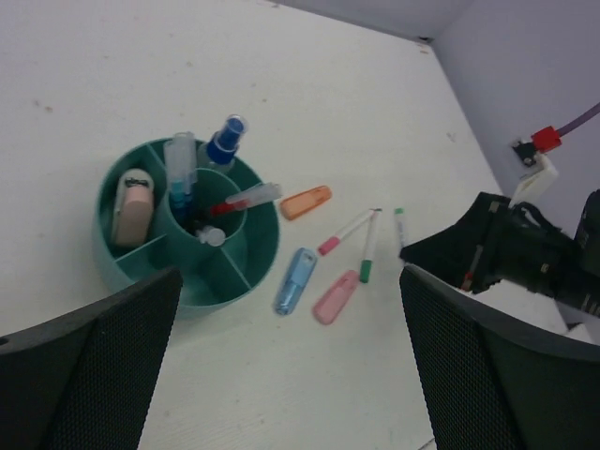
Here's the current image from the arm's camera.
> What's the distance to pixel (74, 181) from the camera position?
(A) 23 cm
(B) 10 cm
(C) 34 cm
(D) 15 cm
C
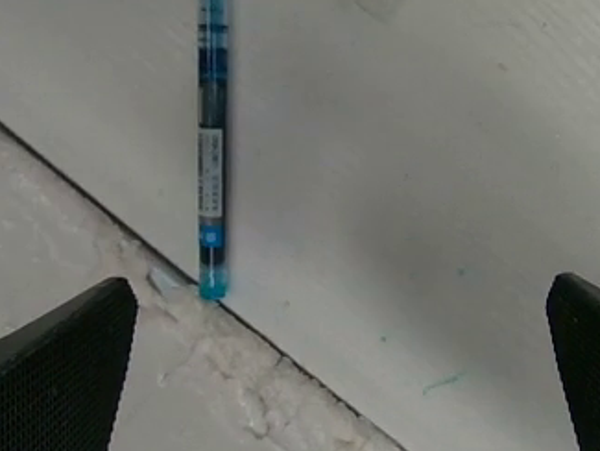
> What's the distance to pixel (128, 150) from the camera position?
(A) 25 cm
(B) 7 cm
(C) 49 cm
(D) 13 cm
A
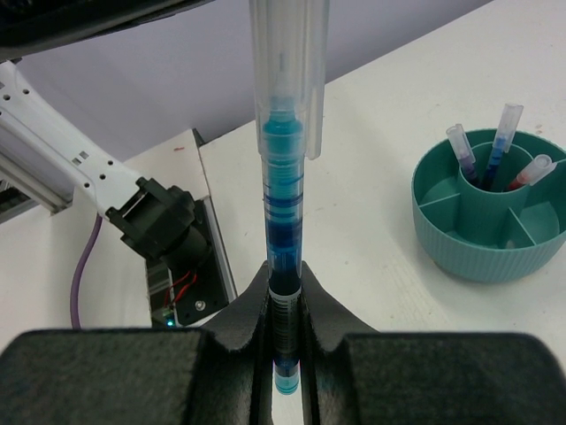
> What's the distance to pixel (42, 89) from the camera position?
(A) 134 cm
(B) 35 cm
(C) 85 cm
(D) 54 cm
D
